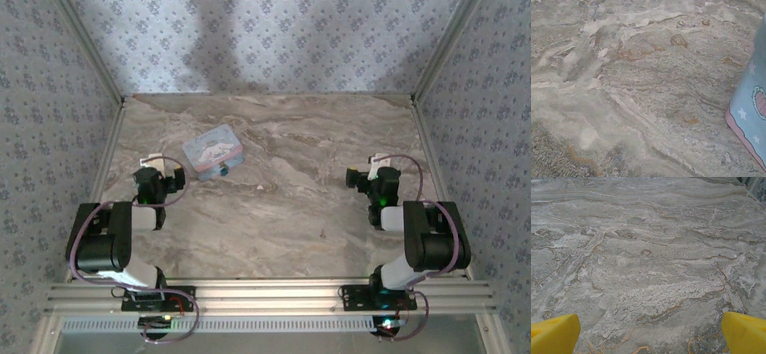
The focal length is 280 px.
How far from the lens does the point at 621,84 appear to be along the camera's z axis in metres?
0.201

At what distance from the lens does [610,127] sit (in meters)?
0.178

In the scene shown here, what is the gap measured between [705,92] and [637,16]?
0.095 metres

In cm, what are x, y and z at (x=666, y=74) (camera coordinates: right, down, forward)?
(1.2, -1.0, 21.0)

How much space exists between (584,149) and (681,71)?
0.298 ft

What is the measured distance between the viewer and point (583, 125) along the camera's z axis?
0.178 metres

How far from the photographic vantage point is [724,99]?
0.651 ft

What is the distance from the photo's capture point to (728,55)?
0.225 metres

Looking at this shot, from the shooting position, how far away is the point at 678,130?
180 millimetres

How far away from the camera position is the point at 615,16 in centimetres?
25.1

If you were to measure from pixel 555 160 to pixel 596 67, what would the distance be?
3.05 inches

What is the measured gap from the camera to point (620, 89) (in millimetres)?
198

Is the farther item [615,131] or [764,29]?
[615,131]

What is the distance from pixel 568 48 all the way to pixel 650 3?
0.293ft

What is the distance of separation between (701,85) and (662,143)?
55 millimetres

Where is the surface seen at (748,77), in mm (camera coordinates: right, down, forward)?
(51, -5, 157)

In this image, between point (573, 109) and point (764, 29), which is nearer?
point (764, 29)

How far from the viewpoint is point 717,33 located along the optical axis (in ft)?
0.791

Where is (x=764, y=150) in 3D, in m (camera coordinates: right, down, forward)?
(0.062, 0.034, 0.162)

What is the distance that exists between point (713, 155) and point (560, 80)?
0.114 meters

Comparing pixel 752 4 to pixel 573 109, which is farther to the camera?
pixel 752 4

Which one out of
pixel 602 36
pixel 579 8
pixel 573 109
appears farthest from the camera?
pixel 579 8

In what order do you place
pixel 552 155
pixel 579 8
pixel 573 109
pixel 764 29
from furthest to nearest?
pixel 579 8
pixel 573 109
pixel 552 155
pixel 764 29
